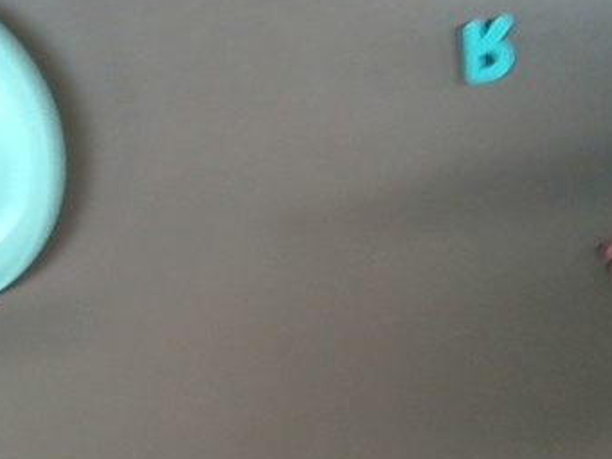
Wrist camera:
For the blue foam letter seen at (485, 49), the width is 30 mm.
